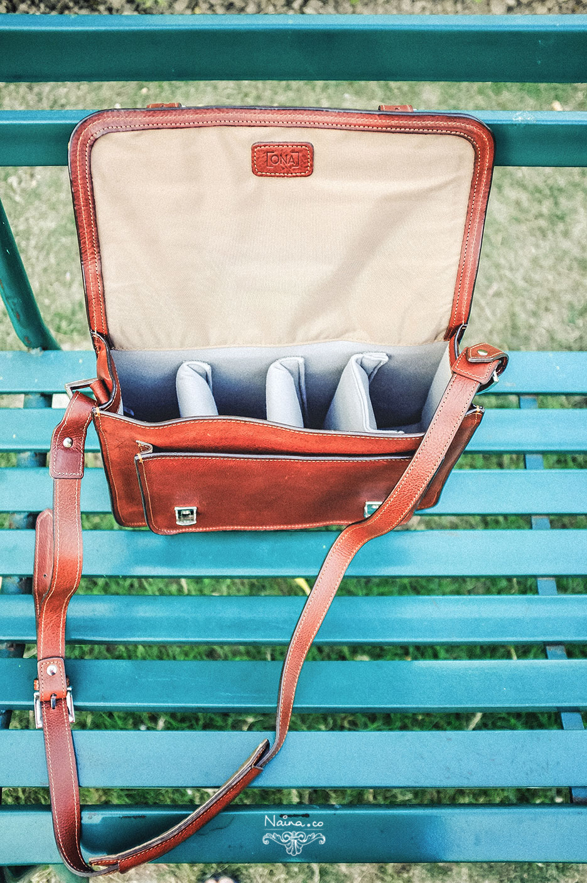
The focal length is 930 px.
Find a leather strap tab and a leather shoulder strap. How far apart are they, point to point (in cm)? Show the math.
Leather strap tab: at (71, 439), depth ≈ 79.6 cm
Leather shoulder strap: at (312, 614), depth ≈ 81.5 cm
Offset across the image ≈ 25.9 cm
Depth offset = 81.5 − 79.6 = 1.9 cm
Distance = √(offset across the image² + depth offset²) = √(25.9² + 1.9²) = 26.0 cm
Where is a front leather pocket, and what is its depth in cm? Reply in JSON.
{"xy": [262, 489], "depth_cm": 83.7}
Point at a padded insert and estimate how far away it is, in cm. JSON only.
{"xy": [253, 370], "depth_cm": 92.0}
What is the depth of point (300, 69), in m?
0.838
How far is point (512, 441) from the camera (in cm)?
93.7
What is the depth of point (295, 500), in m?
0.857
